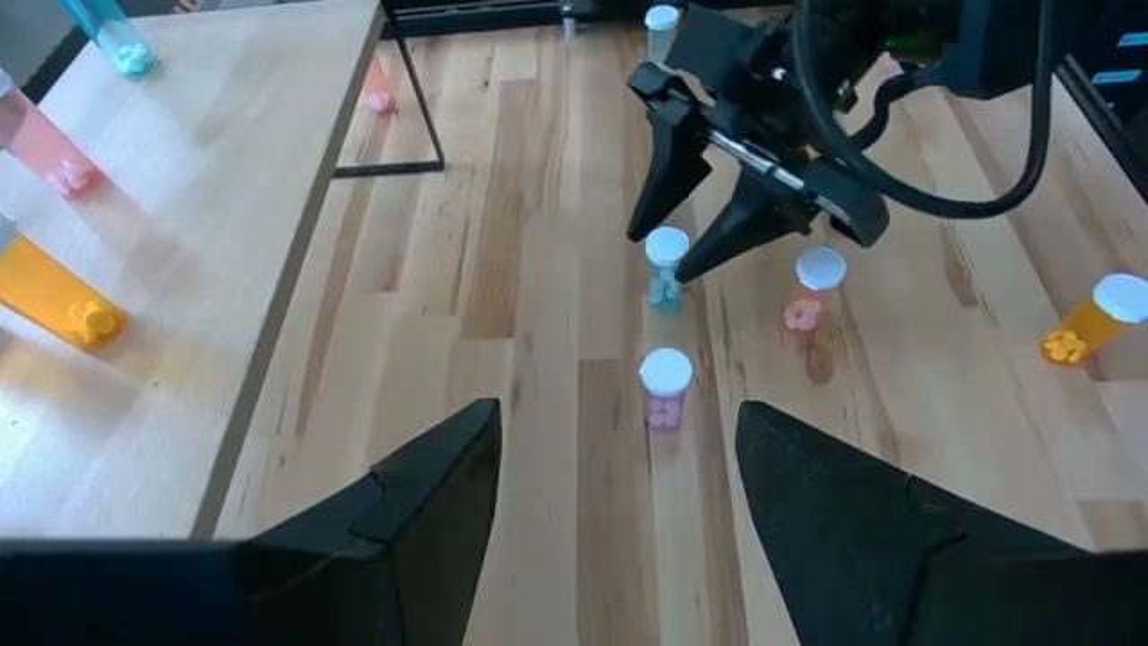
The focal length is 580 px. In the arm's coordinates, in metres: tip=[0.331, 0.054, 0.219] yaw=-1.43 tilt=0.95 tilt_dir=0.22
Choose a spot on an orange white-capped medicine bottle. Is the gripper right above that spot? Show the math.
Orange white-capped medicine bottle: pixel (1114, 311)
Going straight down, the gripper lands at: (648, 616)
Offset right in the picture ≈ 0.255 m
Offset up in the picture ≈ 0.133 m
Picture right, in the arm's axes = (cos(yaw), sin(yaw)) = (cos(-1.43), sin(-1.43)) = (0.140, -0.990)
Picture up, in the arm's axes = (-sin(yaw), cos(yaw)) = (0.990, 0.140)
Move = offset right × picture right + offset up × picture up = 0.255 × (0.140, -0.990) + 0.133 × (0.990, 0.140) = (0.167, -0.234) m
New position = tip + move = (0.331, 0.054) + (0.167, -0.234) = (0.498, -0.180) m
Length of the move = √(0.167² + (-0.234)²) = 0.287 m
Lined up (within 0.02 m)? 0.287 ≥ 0.02, so no
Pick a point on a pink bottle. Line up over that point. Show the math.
Pink bottle: pixel (33, 140)
Going straight down, the gripper lands at: (648, 616)
Offset right in the picture ≈ -0.276 m
Offset up in the picture ≈ 0.184 m
Picture right, in the arm's axes = (cos(yaw), sin(yaw)) = (cos(-1.43), sin(-1.43)) = (0.140, -0.990)
Picture up, in the arm's axes = (-sin(yaw), cos(yaw)) = (0.990, 0.140)
Move = offset right × picture right + offset up × picture up = -0.276 × (0.140, -0.990) + 0.184 × (0.990, 0.140) = (0.144, 0.299) m
New position = tip + move = (0.331, 0.054) + (0.144, 0.299) = (0.475, 0.353) m
Length of the move = √(0.144² + 0.299²) = 0.332 m
Lined up already (within 0.02 m)? 0.332 ≥ 0.02, so no
